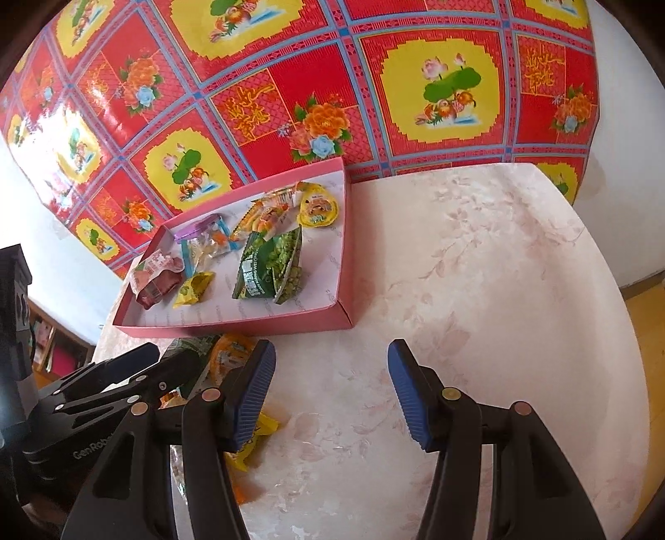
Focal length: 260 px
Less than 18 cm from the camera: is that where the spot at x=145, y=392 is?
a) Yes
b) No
a)
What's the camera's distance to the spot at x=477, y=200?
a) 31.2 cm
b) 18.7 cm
b)
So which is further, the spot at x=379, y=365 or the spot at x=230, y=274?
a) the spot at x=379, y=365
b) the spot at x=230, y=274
b)
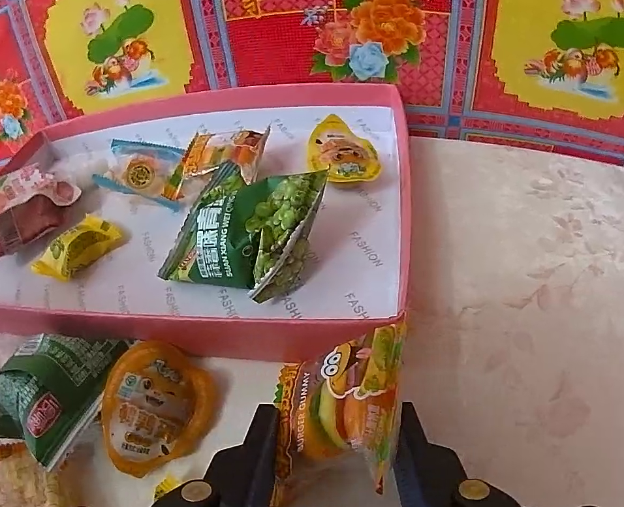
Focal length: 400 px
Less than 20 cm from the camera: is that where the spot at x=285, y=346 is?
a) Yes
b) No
a)
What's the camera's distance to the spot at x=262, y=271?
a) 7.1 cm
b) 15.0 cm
b)
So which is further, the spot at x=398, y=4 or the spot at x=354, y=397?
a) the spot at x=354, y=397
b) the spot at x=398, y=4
b)
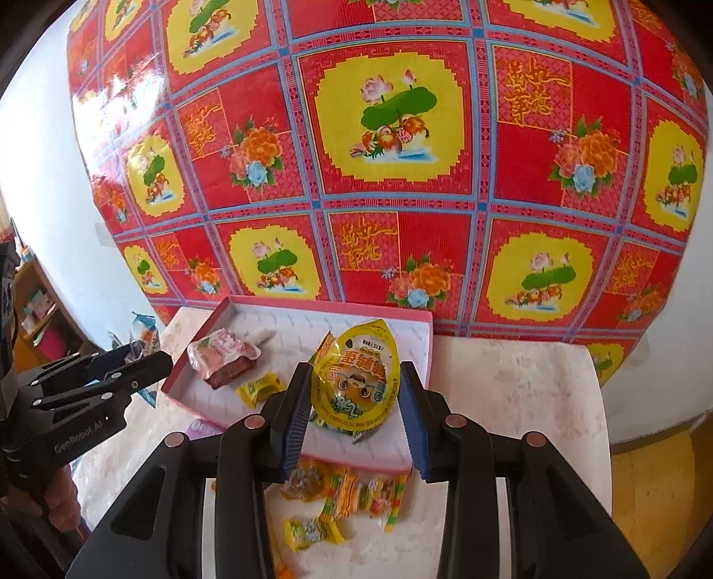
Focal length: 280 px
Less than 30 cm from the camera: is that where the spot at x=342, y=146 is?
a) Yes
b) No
a)
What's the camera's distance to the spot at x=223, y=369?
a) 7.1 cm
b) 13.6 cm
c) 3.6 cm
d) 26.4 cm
d)
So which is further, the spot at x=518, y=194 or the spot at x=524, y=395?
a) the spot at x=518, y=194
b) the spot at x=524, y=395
b)
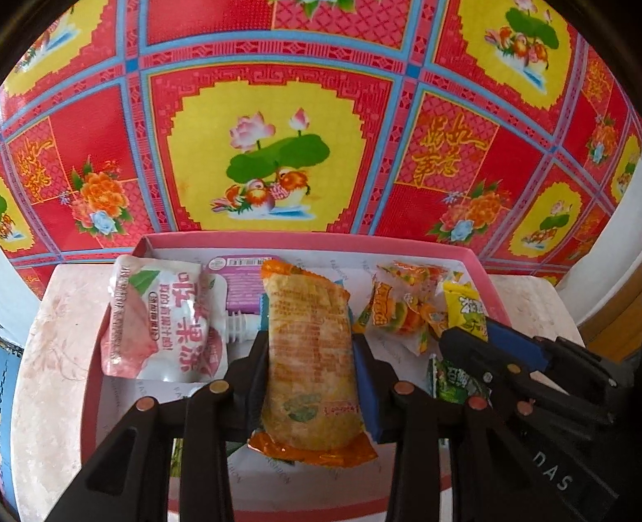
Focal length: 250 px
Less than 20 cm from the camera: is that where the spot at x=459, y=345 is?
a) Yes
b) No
a)
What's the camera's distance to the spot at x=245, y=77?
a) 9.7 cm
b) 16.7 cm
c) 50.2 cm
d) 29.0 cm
a)
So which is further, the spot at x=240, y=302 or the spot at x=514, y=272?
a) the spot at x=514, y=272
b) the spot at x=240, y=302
a)
